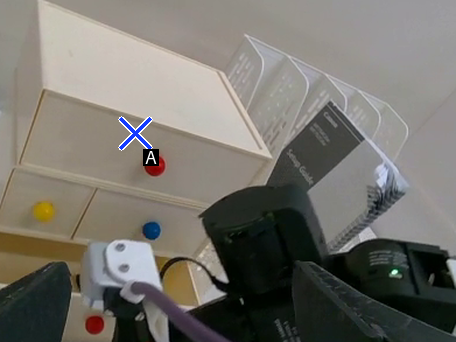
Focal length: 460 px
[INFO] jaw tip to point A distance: 26.1 cm.
